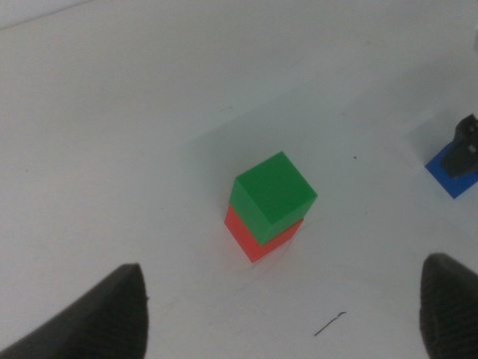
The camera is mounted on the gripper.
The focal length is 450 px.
the green cube at (273, 197) fingertip range: 233 mm
